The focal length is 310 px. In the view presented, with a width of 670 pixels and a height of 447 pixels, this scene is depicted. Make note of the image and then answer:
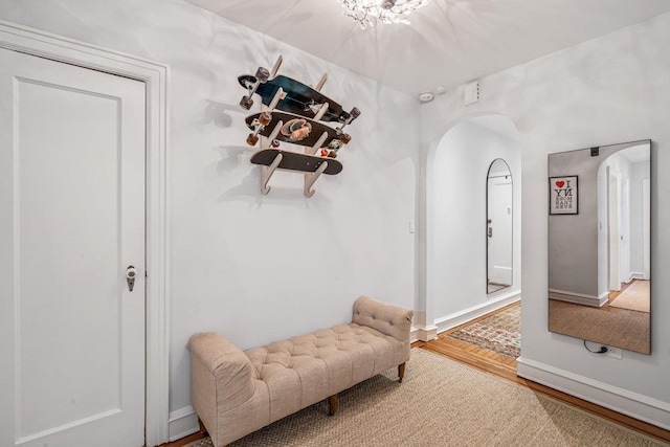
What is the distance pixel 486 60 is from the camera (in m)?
2.58

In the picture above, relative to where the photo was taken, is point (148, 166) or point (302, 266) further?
point (302, 266)

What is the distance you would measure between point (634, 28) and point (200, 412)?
145 inches

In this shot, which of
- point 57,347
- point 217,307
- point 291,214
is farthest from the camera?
point 291,214

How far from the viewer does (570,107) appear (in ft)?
7.79

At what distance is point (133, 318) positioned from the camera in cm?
175

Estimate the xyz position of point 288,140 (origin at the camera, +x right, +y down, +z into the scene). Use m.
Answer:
(-0.33, -0.59, 2.20)

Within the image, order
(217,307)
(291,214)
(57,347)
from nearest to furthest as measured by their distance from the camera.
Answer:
(57,347), (217,307), (291,214)

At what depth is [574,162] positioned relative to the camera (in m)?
2.35

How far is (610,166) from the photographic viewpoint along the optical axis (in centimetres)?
220

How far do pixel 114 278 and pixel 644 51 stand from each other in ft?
11.8

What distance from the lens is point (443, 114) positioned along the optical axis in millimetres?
3209

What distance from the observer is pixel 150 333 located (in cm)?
177

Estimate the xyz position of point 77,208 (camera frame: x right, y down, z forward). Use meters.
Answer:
(-1.34, -0.08, 1.61)

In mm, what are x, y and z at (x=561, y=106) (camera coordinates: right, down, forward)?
(1771, -916, 2418)

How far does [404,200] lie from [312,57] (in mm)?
1629

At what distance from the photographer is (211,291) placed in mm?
1999

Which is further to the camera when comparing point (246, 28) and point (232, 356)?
point (246, 28)

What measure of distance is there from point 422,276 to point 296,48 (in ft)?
8.24

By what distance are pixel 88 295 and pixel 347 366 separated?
1553 mm

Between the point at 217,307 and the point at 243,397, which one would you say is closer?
the point at 243,397

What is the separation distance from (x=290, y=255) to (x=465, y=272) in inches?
103

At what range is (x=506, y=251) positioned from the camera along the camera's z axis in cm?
462
